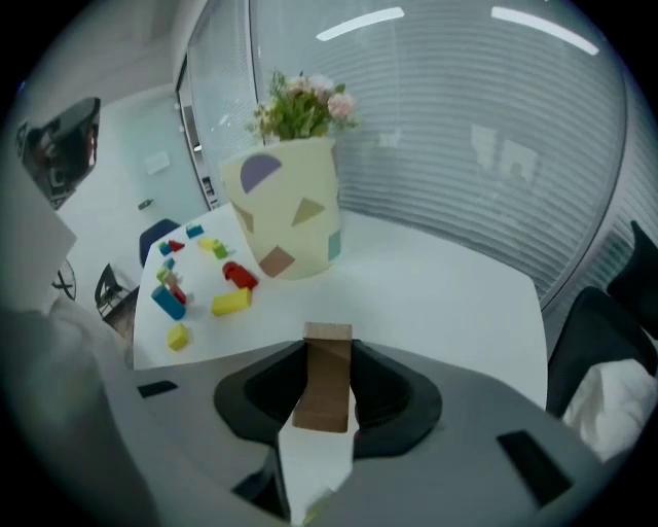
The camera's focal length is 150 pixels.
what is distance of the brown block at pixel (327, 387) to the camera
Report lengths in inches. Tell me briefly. The brown block at pixel (327, 387) is at a depth of 3.9 in.
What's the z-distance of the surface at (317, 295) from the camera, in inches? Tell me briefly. From the viewpoint of this photo, the surface at (317, 295) is 8.8 in away.
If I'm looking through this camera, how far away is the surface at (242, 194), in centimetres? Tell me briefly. The z-distance from the camera to the surface at (242, 194) is 17.0 cm.
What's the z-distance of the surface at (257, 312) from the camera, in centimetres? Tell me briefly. The z-distance from the camera to the surface at (257, 312) is 20.9 cm.
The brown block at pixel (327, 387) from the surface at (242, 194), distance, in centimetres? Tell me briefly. From the brown block at pixel (327, 387) to the surface at (242, 194) it is 22.0 cm.
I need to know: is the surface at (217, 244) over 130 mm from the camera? Yes
